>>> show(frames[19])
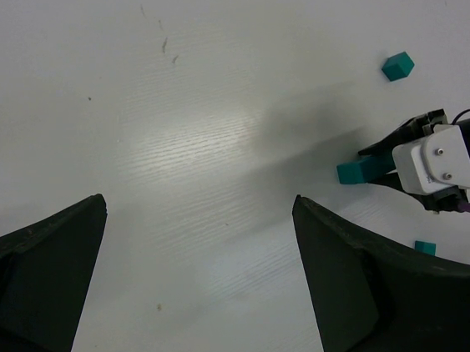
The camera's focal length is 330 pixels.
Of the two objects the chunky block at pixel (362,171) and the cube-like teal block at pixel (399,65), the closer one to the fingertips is the chunky block.
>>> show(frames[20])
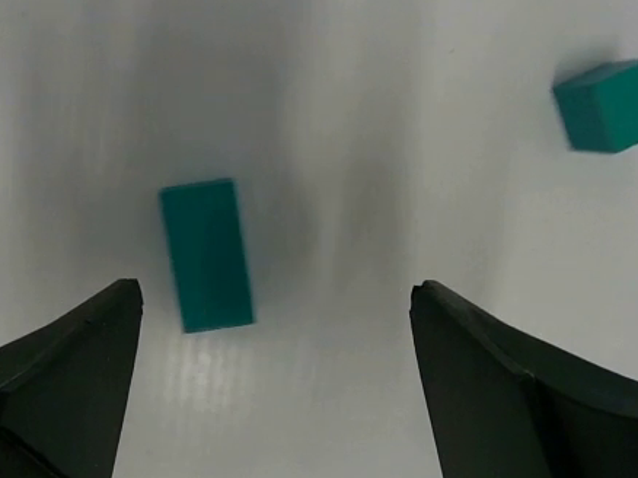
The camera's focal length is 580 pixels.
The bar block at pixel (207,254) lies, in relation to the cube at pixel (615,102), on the left side of it in the image.
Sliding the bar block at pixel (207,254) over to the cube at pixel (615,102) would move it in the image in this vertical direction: up.
